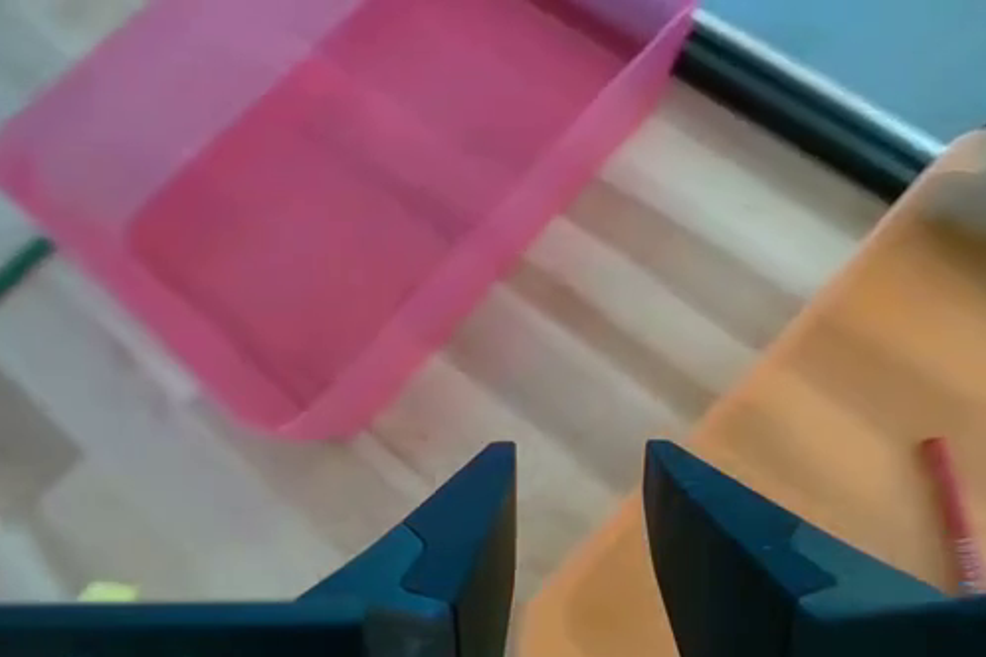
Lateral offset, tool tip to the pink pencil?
Right: 16 centimeters

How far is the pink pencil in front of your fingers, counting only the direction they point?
Approximately 14 centimeters

